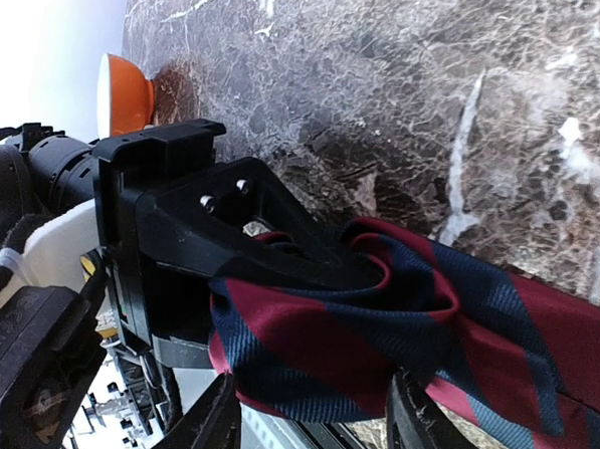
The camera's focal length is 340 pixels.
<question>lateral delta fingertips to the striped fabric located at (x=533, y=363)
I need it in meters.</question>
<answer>0.063 m to the right</answer>
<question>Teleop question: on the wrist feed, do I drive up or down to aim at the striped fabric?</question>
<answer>up</answer>
